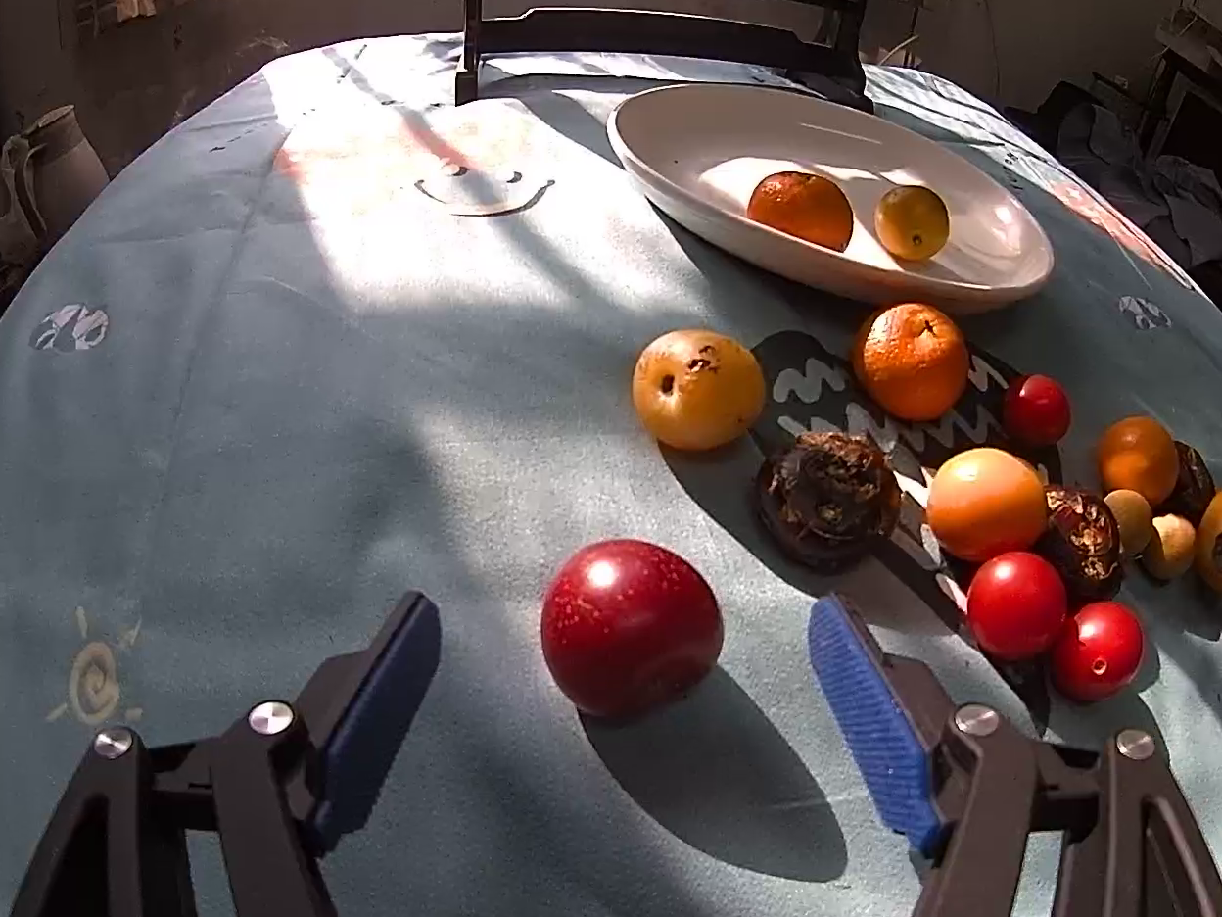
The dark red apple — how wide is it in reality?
about 3.7 cm

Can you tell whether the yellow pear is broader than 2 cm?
yes

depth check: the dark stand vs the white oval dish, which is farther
the dark stand

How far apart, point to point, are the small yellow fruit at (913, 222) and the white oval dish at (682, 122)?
about 16.3 cm

